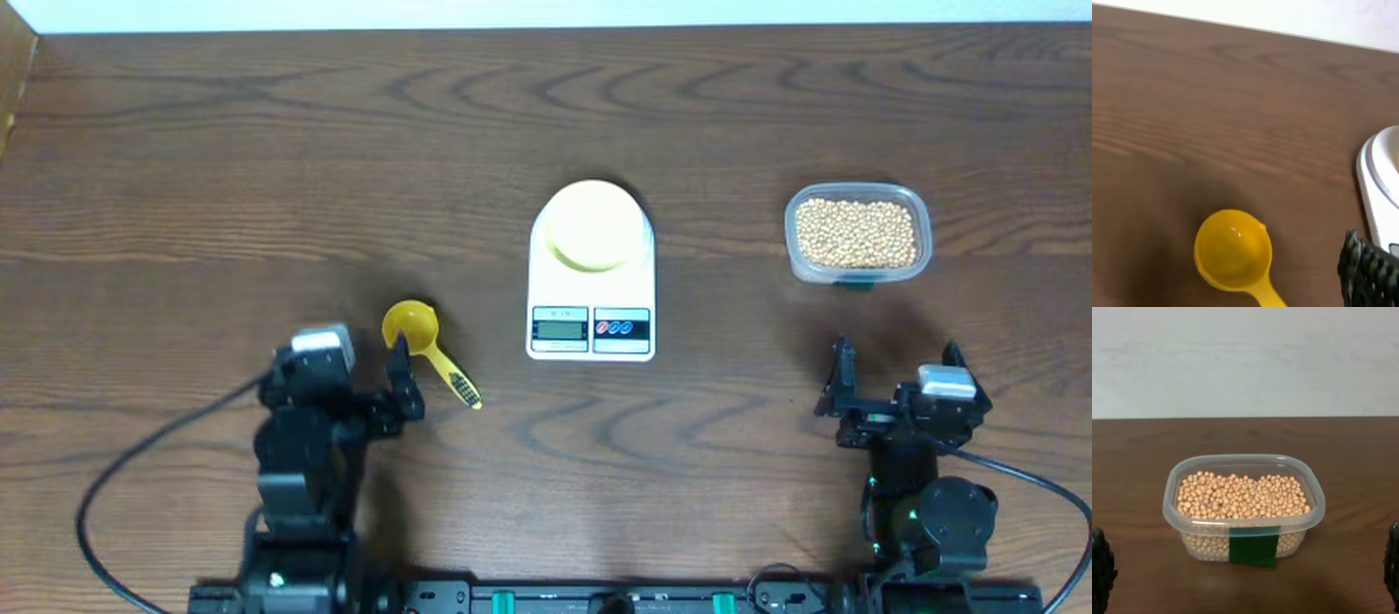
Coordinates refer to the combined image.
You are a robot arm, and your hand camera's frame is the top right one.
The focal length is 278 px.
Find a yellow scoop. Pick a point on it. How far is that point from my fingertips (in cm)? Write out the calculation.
Where the fingertips would meet: pixel (1211, 252), depth ~ 9.5 cm
Yellow scoop: pixel (1233, 250), depth ~ 24.7 cm
Ahead = object depth - fingertip depth = 24.7 - 9.5 = 15.2 cm
Right of the fingertips ~ 1.8 cm
Down from the fingertips ~ 5.2 cm
Distance = sqrt(ahead**2 + right**2 + down**2) = sqrt(15.2**2 + 1.8**2 + 5.2**2) = 16.2 cm
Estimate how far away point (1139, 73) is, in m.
0.41
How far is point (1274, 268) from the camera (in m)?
0.25
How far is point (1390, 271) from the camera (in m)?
0.07
